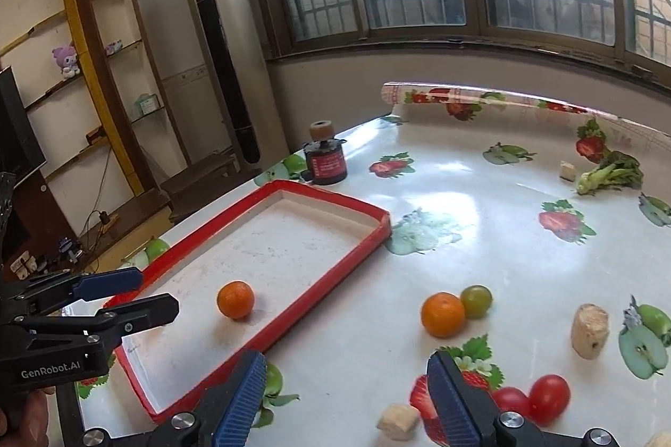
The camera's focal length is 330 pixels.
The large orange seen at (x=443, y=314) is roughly 1.4 inches across.
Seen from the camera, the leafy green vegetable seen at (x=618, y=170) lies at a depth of 13.4 inches.
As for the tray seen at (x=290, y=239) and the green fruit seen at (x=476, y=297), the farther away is the tray.
